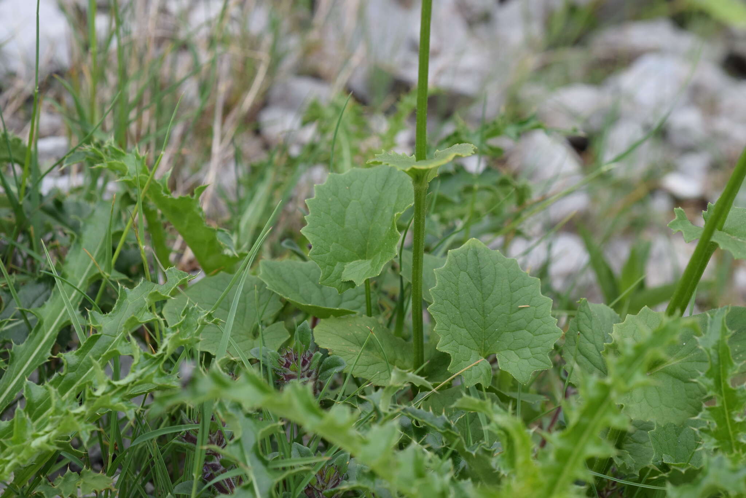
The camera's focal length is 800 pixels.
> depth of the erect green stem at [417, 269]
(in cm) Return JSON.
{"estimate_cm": 38.6}
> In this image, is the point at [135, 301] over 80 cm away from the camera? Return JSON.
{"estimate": false}
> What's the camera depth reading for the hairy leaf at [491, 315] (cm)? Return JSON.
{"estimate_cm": 39.9}
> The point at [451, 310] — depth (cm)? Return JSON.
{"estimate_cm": 39.5}
